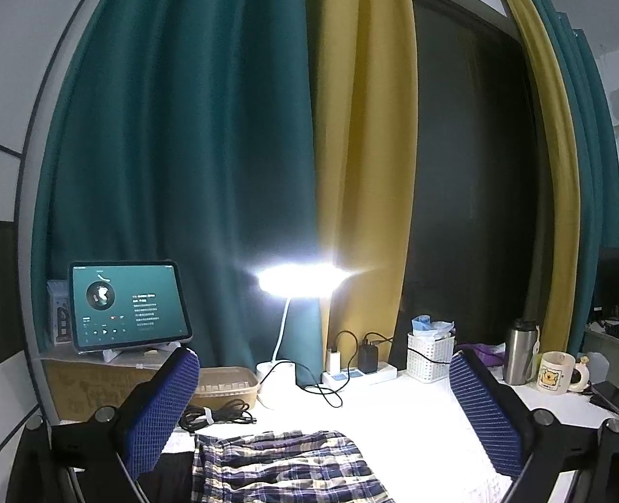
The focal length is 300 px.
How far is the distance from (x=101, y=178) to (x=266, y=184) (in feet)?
1.237

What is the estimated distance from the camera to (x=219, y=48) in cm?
53.1

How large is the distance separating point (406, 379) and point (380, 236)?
0.381 m

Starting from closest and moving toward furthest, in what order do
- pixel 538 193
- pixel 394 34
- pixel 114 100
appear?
pixel 114 100
pixel 394 34
pixel 538 193

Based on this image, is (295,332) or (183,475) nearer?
(183,475)

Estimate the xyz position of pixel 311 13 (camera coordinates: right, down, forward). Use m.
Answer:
(-0.005, -0.582, 0.553)

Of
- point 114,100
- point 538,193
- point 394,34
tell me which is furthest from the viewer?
point 538,193

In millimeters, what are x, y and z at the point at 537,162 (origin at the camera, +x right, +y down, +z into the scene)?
(851, -354, 844)

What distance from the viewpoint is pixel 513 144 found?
0.900 metres

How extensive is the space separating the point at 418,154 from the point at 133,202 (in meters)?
0.772

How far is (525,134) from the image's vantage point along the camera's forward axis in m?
0.892

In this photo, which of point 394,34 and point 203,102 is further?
point 394,34

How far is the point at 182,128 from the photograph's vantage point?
1.779ft

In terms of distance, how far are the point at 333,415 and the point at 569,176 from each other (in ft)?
3.466

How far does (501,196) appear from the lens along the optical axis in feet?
2.915

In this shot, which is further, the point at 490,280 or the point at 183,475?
the point at 490,280

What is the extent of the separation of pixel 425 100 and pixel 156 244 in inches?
34.60

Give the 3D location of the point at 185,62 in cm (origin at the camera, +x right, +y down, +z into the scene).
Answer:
(-27.6, -41.7, 51.5)

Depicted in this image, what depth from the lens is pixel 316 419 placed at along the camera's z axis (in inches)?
20.75

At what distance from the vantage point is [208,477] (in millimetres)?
264

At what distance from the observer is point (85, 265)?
18.17 inches

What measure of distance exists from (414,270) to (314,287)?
40.2cm

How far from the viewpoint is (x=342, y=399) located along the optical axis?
0.611m
